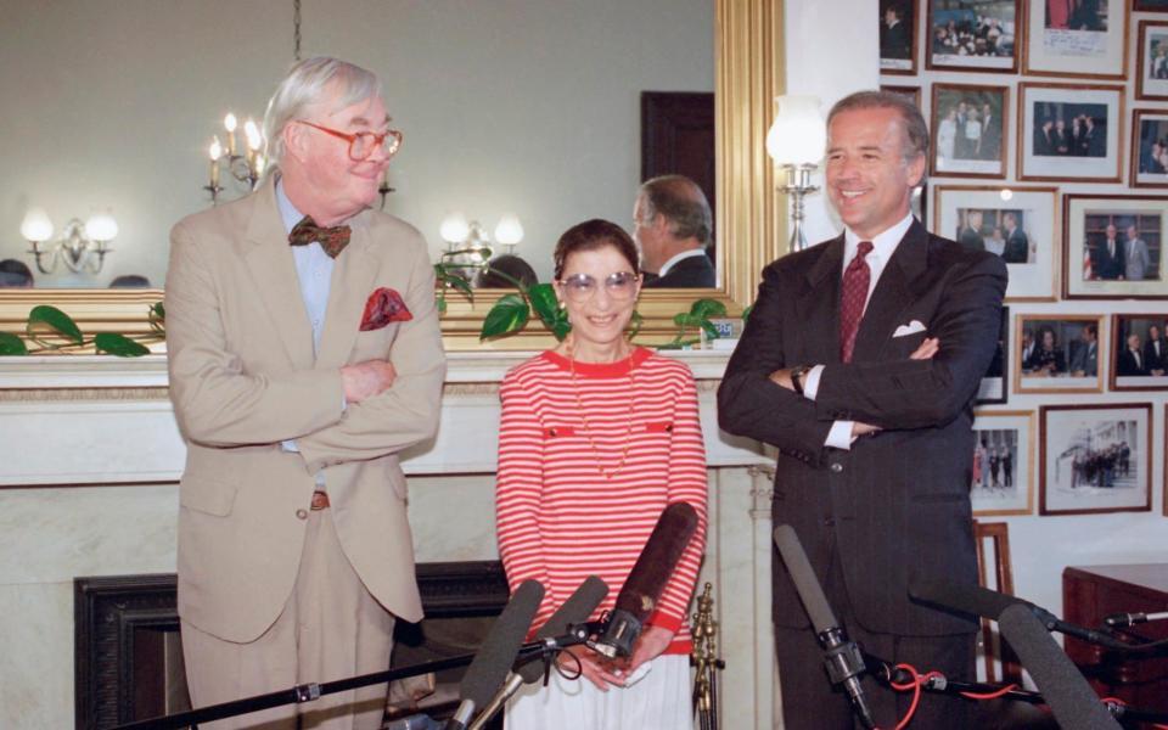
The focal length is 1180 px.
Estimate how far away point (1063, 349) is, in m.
4.09
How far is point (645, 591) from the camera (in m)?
1.21
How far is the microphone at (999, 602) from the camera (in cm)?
124.7
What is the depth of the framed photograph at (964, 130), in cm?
398.4
